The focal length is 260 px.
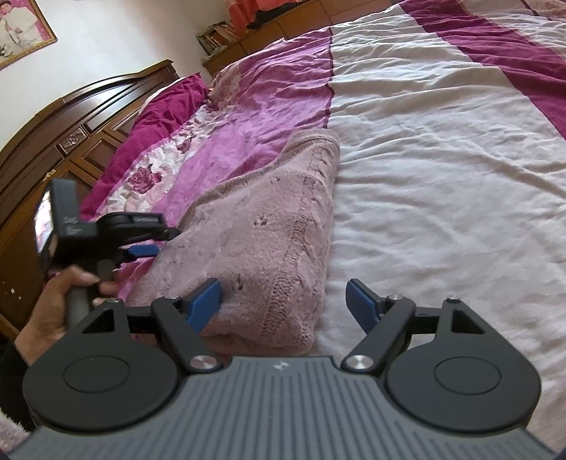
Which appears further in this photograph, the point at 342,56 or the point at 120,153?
the point at 120,153

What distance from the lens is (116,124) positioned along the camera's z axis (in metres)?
1.135

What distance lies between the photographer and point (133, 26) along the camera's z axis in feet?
4.491

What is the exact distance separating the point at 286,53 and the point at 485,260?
3.167 feet

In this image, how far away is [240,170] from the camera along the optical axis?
17.30 inches

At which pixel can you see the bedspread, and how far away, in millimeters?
(442, 169), 206 millimeters

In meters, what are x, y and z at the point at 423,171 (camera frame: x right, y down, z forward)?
(0.130, -0.047, 0.217)

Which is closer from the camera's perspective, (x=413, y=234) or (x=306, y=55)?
(x=413, y=234)

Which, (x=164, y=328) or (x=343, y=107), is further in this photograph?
(x=343, y=107)

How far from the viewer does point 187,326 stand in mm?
73

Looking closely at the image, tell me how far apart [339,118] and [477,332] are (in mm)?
362

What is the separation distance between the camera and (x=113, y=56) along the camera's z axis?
1.220 metres

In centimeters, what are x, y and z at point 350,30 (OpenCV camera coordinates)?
(22.4, -63.2, 68.6)

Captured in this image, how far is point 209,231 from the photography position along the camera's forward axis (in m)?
0.231

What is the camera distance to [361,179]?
0.837ft

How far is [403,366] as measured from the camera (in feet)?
0.169

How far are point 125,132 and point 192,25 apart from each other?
1774 millimetres

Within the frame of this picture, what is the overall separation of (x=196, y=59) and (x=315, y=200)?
2490 mm
